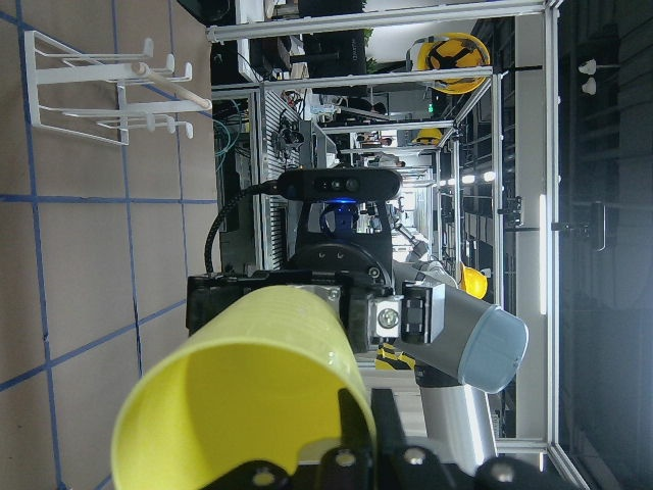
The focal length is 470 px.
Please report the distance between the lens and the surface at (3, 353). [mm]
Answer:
The depth is 606 mm.
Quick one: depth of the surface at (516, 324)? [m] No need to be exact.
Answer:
0.41 m or so.
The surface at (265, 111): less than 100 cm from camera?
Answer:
no
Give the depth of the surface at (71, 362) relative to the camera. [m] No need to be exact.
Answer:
Its depth is about 0.74 m.
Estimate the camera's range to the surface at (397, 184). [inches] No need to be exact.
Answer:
13 in, roughly.
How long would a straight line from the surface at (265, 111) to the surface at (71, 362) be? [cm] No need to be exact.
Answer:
It comes to 146 cm.
